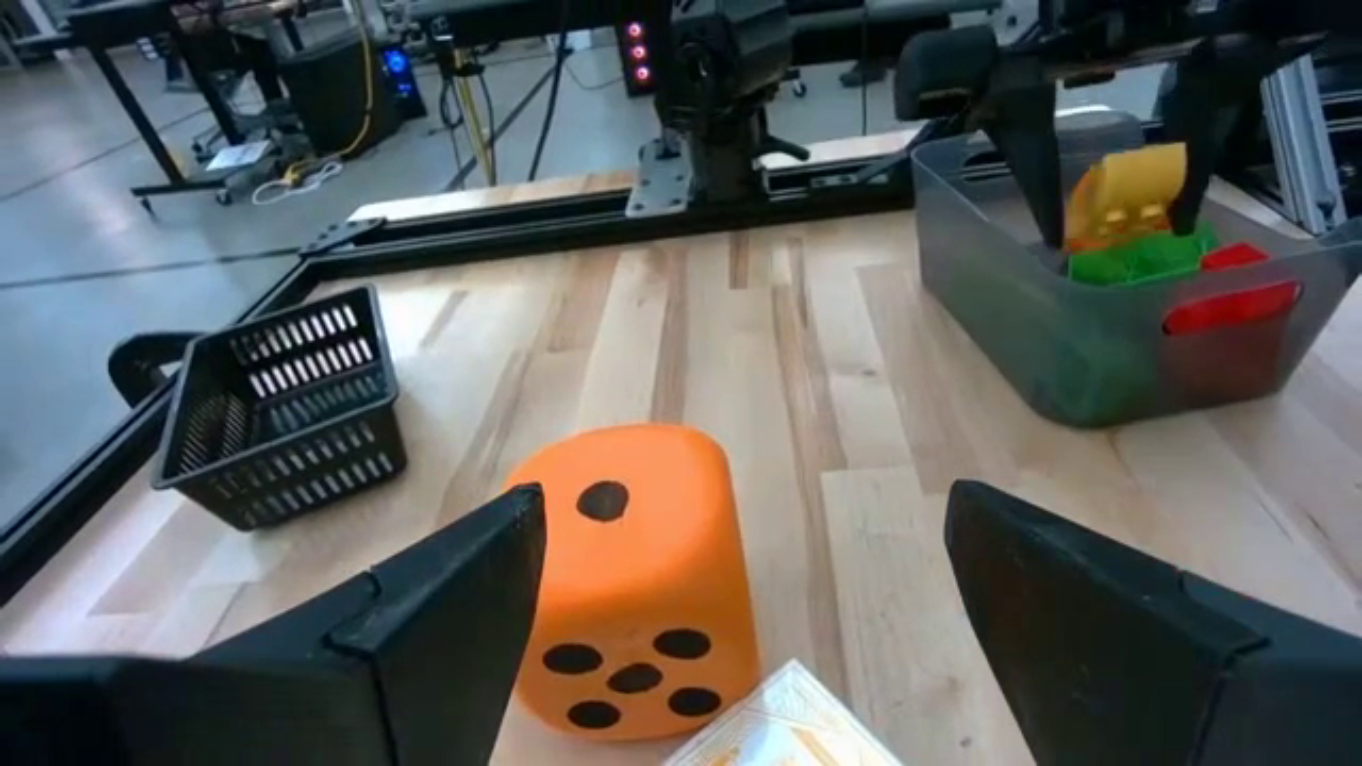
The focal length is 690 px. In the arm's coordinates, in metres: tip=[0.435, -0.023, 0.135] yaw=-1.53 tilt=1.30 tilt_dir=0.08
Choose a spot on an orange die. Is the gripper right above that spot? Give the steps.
Orange die: at (628, 564)
Going straight down, the gripper lands: below the image
Gap right in the image ≈ -0.039 m
Gap up in the image ≈ 0.053 m
Image right, in the arm's axes = (cos(yaw), sin(yaw)) = (cos(-1.53), sin(-1.53)) = (0.041, -0.999)
Image up, in the arm's axes = (-sin(yaw), cos(yaw)) = (0.999, 0.041)
Move = gap right · image right + gap up · image up = -0.039 · (0.041, -0.999) + 0.053 · (0.999, 0.041) = (0.051, 0.041) m
Target = tip + move = (0.435, -0.023) + (0.051, 0.041) = (0.486, 0.018) m
Distance to move = √(0.051² + 0.041²) = 0.065 m
Lined up (within 0.02 m)? 0.065 ≥ 0.02, so no
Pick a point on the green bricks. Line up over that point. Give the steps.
Green bricks: at (1126, 260)
Going straight down, the gripper lands: below the image
Gap right in the image ≈ 0.191 m
Gap up in the image ≈ 0.229 m
Image right, in the arm's axes = (cos(yaw), sin(yaw)) = (cos(-1.53), sin(-1.53)) = (0.041, -0.999)
Image up, in the arm's axes = (-sin(yaw), cos(yaw)) = (0.999, 0.041)
Move = gap right · image right + gap up · image up = 0.191 · (0.041, -0.999) + 0.229 · (0.999, 0.041) = (0.237, -0.181) m
Target = tip + move = (0.435, -0.023) + (0.237, -0.181) = (0.672, -0.204) m
Distance to move = √(0.237² + (-0.181)²) = 0.298 m
Lined up before the move (within 0.02 m)? 0.298 ≥ 0.02, so no
